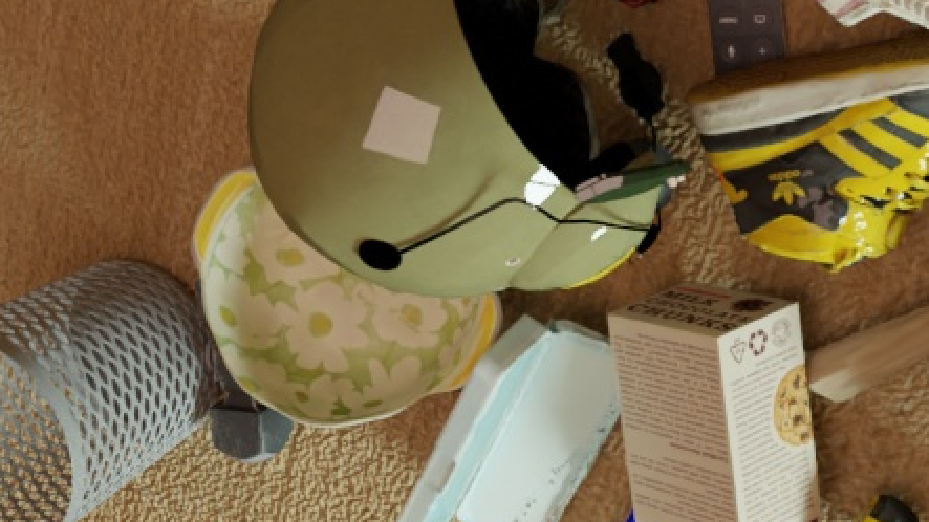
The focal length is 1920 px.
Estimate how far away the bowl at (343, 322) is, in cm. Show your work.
Edge pixels: (192, 233), (469, 377)
True span ≈ 20.2 cm
Span in pixels = √((469 - 192)² + (377 - 233)²) = 312 px
Distance from the camera = focal length × true span / span in pixels = 1920 × 20.2 / 312 = 124.3 cm
